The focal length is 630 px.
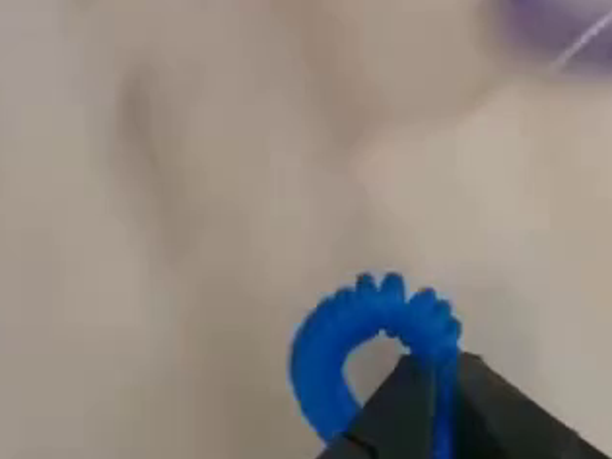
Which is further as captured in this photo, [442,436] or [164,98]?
[164,98]

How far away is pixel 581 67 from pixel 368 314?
9.3 cm

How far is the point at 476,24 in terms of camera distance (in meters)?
0.162

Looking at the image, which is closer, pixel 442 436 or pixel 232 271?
pixel 442 436

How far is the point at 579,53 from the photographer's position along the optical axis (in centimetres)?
16.0

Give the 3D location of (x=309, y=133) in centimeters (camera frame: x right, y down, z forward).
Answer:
(0.2, -2.3, 15.8)

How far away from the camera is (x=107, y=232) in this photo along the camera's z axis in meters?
0.155

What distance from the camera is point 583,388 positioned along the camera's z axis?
14.8 centimetres

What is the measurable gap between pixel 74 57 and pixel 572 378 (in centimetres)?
14.5

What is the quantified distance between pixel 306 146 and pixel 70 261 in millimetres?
61

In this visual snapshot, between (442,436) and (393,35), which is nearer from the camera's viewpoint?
(442,436)

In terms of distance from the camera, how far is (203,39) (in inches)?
6.37

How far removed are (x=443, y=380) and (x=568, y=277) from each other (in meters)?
0.071

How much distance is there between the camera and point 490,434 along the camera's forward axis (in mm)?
71

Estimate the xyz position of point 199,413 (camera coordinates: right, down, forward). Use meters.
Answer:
(-0.025, 0.043, 0.149)

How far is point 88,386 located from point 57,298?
0.071ft

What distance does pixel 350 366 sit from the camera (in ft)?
0.491

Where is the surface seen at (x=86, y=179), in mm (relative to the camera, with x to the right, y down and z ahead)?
(-51, -11, 157)

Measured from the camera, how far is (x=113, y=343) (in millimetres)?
152

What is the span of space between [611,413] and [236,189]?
109 millimetres

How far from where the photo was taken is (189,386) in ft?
0.493
